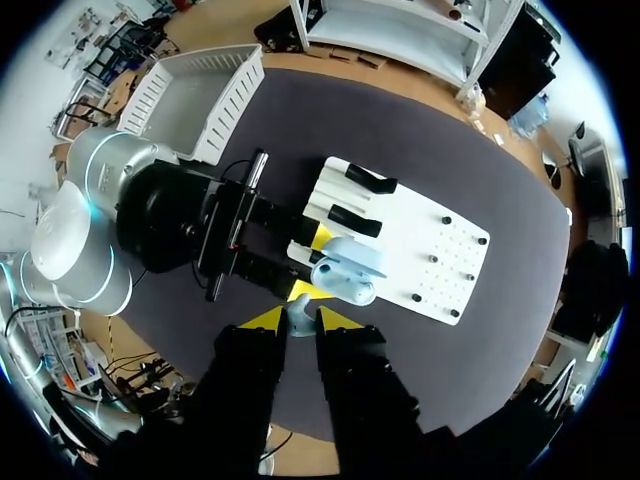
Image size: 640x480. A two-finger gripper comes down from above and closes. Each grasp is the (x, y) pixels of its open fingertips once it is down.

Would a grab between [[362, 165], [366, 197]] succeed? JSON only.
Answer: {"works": true}

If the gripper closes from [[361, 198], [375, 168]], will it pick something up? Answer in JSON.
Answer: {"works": true}

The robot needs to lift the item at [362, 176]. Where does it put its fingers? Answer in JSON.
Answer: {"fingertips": [[363, 196], [374, 169]]}

